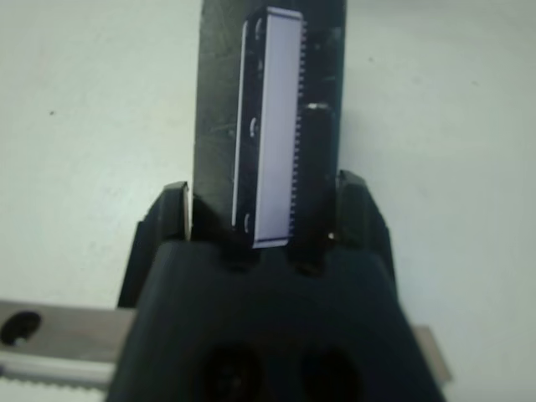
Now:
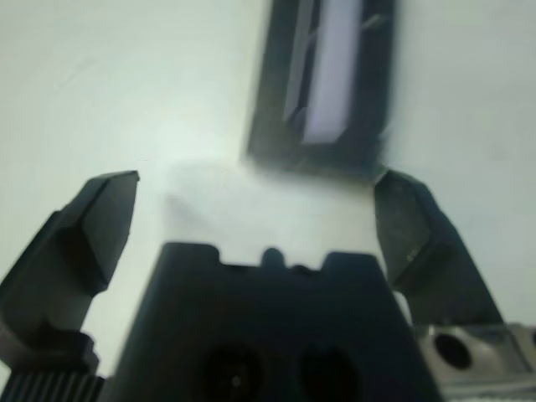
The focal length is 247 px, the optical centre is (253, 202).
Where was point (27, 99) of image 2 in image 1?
out of view
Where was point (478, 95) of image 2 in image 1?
[405, 131]
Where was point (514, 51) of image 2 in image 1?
[430, 96]
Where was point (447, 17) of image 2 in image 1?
[373, 74]
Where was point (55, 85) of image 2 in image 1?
[12, 123]
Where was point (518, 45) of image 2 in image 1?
[433, 92]
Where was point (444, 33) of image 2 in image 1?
[372, 86]
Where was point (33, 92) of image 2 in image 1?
out of view
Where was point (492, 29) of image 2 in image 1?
[410, 81]
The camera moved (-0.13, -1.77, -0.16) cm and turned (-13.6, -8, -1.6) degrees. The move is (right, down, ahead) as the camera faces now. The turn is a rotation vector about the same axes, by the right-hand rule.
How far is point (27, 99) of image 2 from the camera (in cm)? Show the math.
Match in image 1: out of view, so can't triangulate
Estimated depth ≈ 18.1 cm
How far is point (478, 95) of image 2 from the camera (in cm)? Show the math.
Match in image 1: (405, 131)
Lens distortion: small
Without the rotation = (405, 131) rotated by (13.6, 8, 1.6) degrees = (482, 55)
Parallax in y = 55 - 95 = -40 px
Pixels from centre = 55 - 202 = -147 px
Depth = (focal length * move down - pixels from centre * move ahead) / parallax = (247 * (-1.77) - (-147) * (-0.16)) / (-40) = (-437.19 - 23.52) / (-40) = -460.71 / (-40) = 11.5 cm
